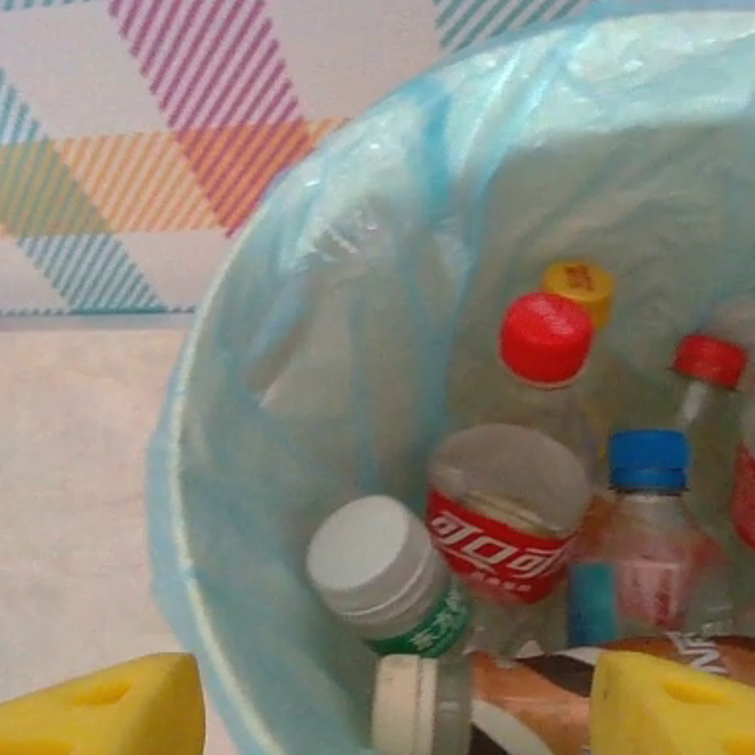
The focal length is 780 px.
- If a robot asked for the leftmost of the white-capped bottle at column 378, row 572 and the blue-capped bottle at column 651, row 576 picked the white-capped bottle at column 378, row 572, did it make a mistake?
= no
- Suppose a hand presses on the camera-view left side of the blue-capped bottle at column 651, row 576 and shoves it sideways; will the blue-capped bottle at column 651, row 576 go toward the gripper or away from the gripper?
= away from the gripper
